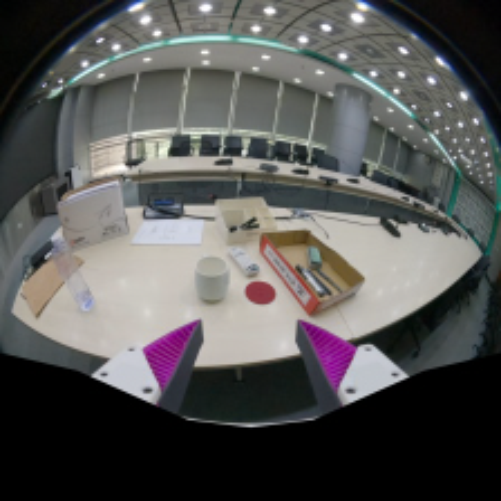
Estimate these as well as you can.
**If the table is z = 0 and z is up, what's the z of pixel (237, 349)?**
0.000 metres.

